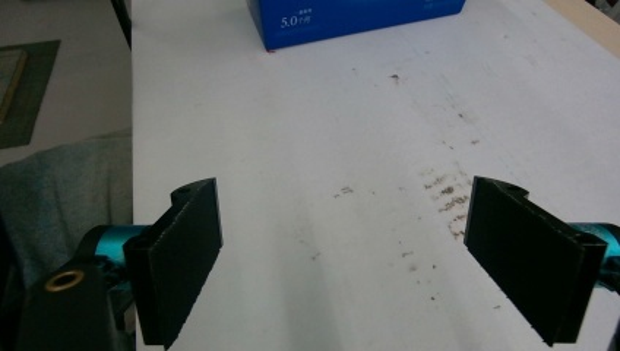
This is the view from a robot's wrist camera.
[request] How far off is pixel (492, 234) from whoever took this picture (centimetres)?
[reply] 9.1 centimetres, roughly.
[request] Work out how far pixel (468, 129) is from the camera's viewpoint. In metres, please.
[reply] About 0.291 metres.
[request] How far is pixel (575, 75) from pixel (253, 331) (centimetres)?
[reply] I'd say 39.5 centimetres.
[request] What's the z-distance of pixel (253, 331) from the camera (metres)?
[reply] Close to 0.202 metres.
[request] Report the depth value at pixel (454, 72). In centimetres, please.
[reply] Close to 33.3 centimetres.
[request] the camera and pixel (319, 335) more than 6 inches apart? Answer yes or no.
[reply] yes
